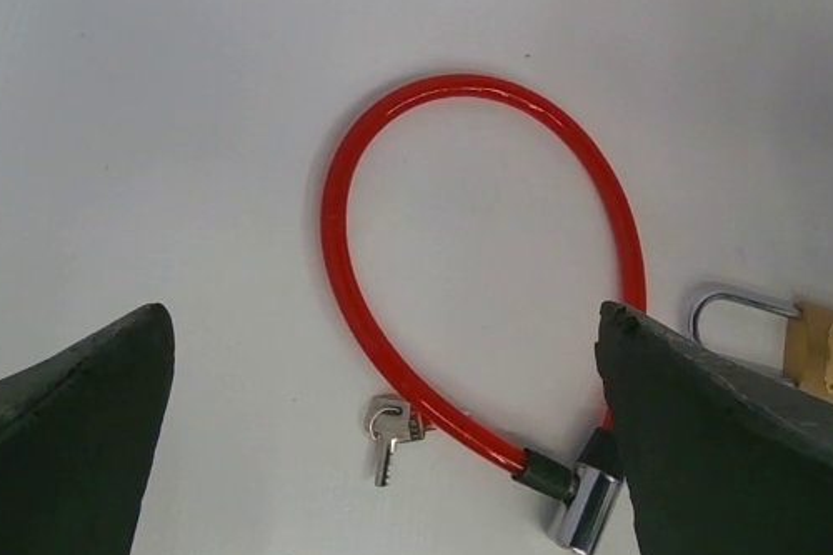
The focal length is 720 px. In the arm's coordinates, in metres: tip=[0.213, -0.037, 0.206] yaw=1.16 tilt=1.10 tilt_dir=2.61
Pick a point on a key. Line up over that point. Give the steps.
Key: at (395, 422)
Going straight down, the gripper lands at: (291, 356)
Offset right in the image ~ 0.049 m
Offset up in the image ~ -0.031 m
Image right, in the arm's axes = (cos(yaw), sin(yaw)) = (cos(1.16), sin(1.16)) = (0.399, 0.917)
Image up, in the arm's axes = (-sin(yaw), cos(yaw)) = (-0.917, 0.399)
Move = offset right * image right + offset up * image up = 0.049 * (0.399, 0.917) + (-0.031) * (-0.917, 0.399) = (0.048, 0.033) m
New position = tip + move = (0.213, -0.037) + (0.048, 0.033) = (0.261, -0.004) m
Length of the move = sqrt(0.048**2 + 0.033**2) = 0.058 m
Lined up before moving (within 0.02 m)? 0.058 >= 0.02, so no
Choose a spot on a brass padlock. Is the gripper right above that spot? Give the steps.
Brass padlock: at (827, 370)
Going straight down, the gripper lands at: (291, 356)
Offset right in the image ~ 0.293 m
Offset up in the image ~ -0.007 m
Image right, in the arm's axes = (cos(yaw), sin(yaw)) = (cos(1.16), sin(1.16)) = (0.399, 0.917)
Image up, in the arm's axes = (-sin(yaw), cos(yaw)) = (-0.917, 0.399)
Move = offset right * image right + offset up * image up = 0.293 * (0.399, 0.917) + (-0.007) * (-0.917, 0.399) = (0.123, 0.266) m
New position = tip + move = (0.213, -0.037) + (0.123, 0.266) = (0.336, 0.229) m
Length of the move = sqrt(0.123**2 + 0.266**2) = 0.293 m
Lined up (within 0.02 m)? 0.293 >= 0.02, so no
